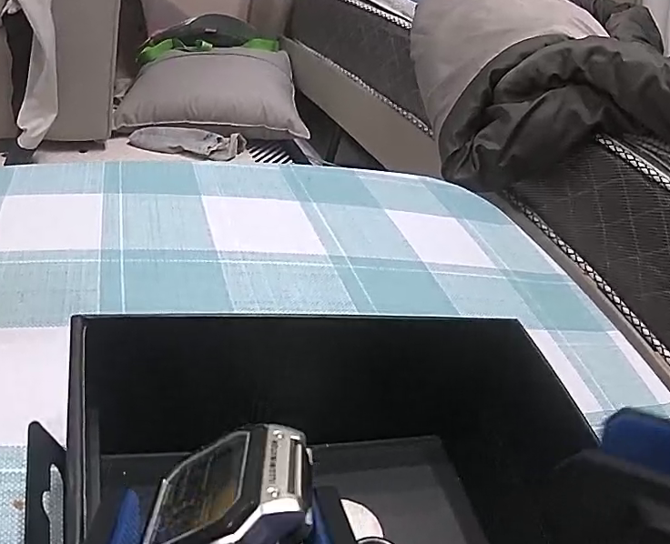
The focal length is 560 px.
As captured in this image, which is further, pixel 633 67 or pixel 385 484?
pixel 633 67

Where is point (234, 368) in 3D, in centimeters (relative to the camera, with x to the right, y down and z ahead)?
(-3.5, 3.4, 19.1)

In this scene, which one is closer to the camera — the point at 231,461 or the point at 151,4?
the point at 231,461

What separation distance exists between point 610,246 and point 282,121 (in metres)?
0.893

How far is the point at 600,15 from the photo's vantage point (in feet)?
4.649

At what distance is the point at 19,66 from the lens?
3.292 ft

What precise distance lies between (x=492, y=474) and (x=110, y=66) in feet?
4.007

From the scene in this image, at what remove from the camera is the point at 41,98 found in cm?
104.0

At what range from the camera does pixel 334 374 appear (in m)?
0.208

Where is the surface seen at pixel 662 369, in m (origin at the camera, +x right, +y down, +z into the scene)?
(0.417, 0.099, 0.610)

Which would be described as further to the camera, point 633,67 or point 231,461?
point 633,67

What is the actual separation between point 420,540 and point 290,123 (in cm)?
128.1

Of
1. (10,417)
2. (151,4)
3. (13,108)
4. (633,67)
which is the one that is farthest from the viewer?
(151,4)

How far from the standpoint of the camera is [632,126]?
0.673m

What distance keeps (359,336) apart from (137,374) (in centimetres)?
7.9

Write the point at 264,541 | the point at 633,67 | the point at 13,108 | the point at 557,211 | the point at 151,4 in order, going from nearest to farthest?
the point at 264,541 → the point at 633,67 → the point at 557,211 → the point at 13,108 → the point at 151,4

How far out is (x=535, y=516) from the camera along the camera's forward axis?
19.7 centimetres

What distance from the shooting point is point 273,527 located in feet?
0.313

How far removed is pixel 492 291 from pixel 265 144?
1105 millimetres

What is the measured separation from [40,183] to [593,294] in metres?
0.674

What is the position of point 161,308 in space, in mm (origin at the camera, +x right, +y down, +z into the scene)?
(-91, 19, 284)

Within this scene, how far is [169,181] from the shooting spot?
1.352ft

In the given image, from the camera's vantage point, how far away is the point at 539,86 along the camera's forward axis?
0.743 m
